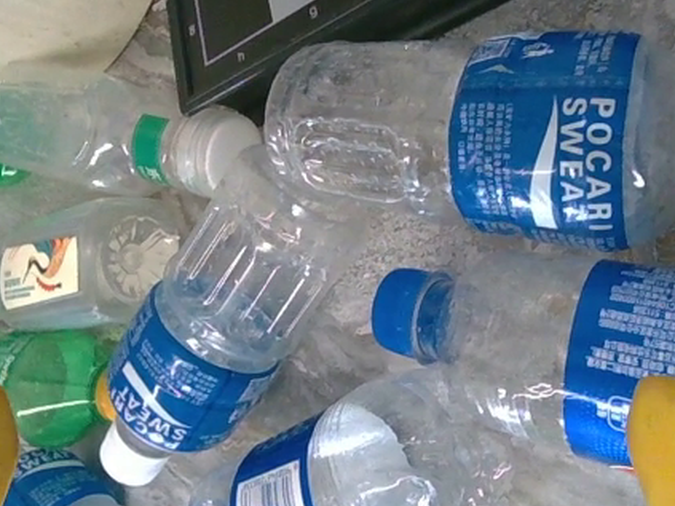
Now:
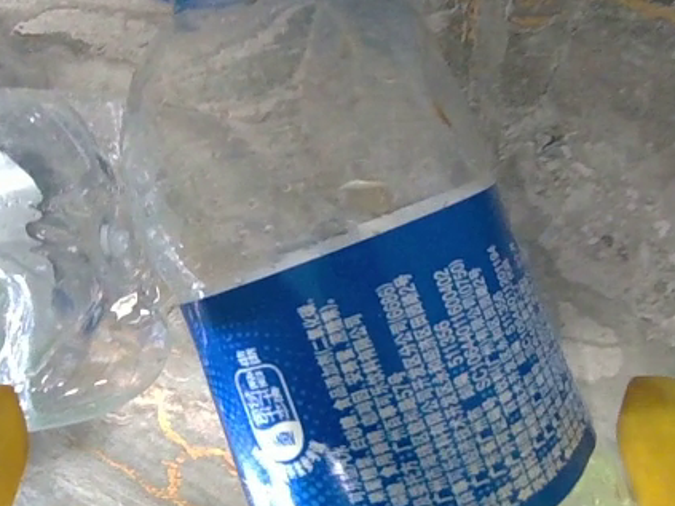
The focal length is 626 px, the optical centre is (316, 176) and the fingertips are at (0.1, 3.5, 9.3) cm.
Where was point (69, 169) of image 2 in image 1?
[428, 418]
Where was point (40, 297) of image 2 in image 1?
[439, 490]
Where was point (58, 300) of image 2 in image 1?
[445, 493]
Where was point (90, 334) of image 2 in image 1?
out of view
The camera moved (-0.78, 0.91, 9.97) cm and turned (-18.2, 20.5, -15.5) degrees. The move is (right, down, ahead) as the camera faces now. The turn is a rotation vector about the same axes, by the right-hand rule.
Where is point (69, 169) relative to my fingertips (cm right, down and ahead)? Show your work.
Match in image 1: (428, 418)
Lens distortion: small
Corrected for the turn = (428, 418) rotated by (18.2, -20.5, 15.5) degrees = (163, 200)
Disparity in x = 163 − 69 = 94 px
Pixels from centre = 163 − 316 = -153 px
Depth = (focal length × move right − pixels from centre × move ahead) ÷ disparity = (626 × (-0.78) − (-153) × 9.97) ÷ 94 = (-488.28 − (-1525.41)) ÷ 94 = 1037.13 ÷ 94 = 11.0 cm
Right of the camera = (x − centre x) × depth ÷ focal length = (69 − 316) × 11.0 ÷ 626 = -4.3 cm
Down from the camera = (y − centre y) × depth ÷ focal length = (169 − 176) × 11.0 ÷ 626 = -0.1 cm
From the fingertips = (right, down, depth) − fingertips = (-4.3, -0.1, 11.0) − (0.1, 3.5, 9.3) = (-4.4, -3.6, 1.7) cm
Between the fingers? no
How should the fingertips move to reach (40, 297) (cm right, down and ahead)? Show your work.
Match in image 1: (439, 490)
Lens distortion: small
Corrected for the turn = (439, 490) rotated by (18.2, -20.5, 15.5) degrees = (157, 262)
Disparity in x = 157 − 40 = 117 px
Pixels from centre = 157 − 316 = -159 px
Depth = (focal length × move right − pixels from centre × move ahead) ÷ disparity = (626 × (-0.78) − (-159) × 9.97) ÷ 117 = (-488.28 − (-1585.23)) ÷ 117 = 1096.95 ÷ 117 = 9.4 cm
Right of the camera = (x − centre x) × depth ÷ focal length = (40 − 316) × 9.4 ÷ 626 = -4.1 cm
Down from the camera = (y − centre y) × depth ÷ focal length = (297 − 176) × 9.4 ÷ 626 = 1.8 cm
From the fingertips = (right, down, depth) − fingertips = (-4.1, 1.8, 9.4) − (0.1, 3.5, 9.3) = (-4.2, -1.7, 0.1) cm
Between the fingers? maybe
